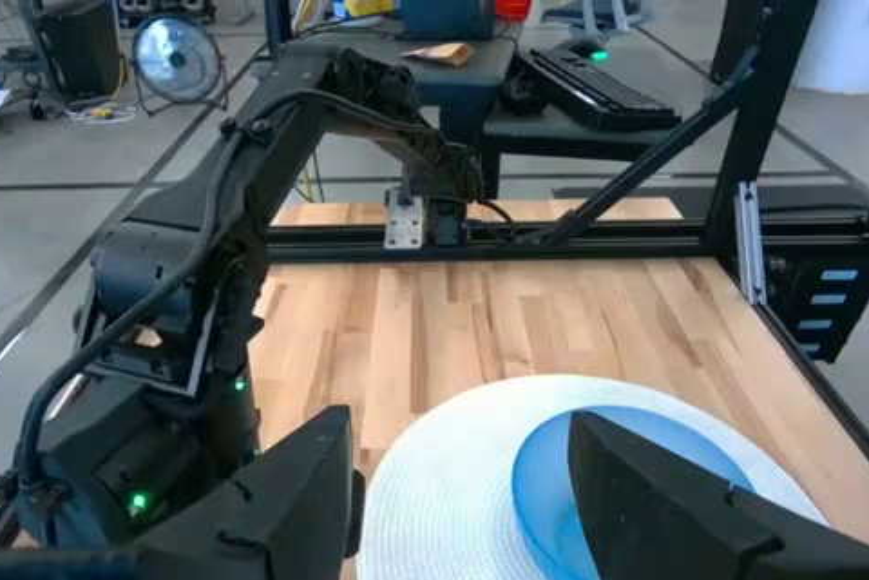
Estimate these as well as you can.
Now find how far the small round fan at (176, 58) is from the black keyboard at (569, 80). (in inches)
129.8 inches
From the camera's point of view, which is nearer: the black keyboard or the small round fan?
the black keyboard
